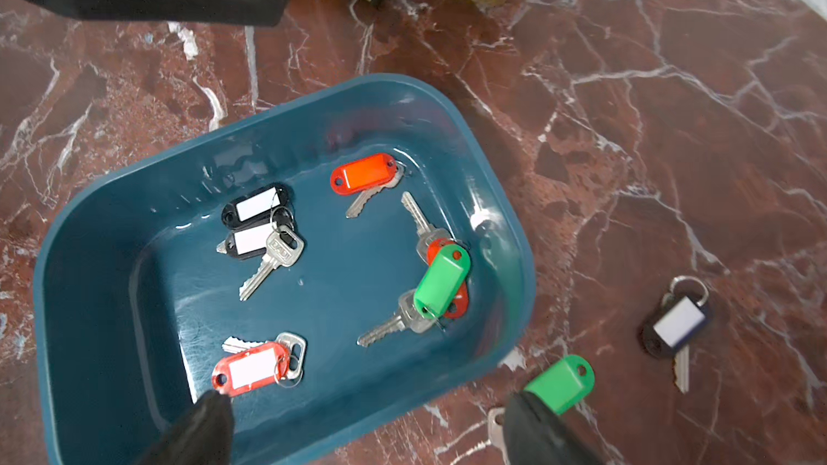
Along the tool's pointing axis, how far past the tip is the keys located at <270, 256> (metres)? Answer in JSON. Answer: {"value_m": 0.145}
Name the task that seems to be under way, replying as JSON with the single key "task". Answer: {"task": "moving tagged keys into or out of a bin"}
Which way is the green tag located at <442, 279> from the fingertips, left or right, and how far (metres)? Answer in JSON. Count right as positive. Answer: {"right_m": 0.047}
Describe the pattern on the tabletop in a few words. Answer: reddish-brown marbling with white veins
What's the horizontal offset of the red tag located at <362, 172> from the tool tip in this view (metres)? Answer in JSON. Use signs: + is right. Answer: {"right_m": -0.005}
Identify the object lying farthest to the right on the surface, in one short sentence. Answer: It is a key on a ring with a black tag that has a white label.
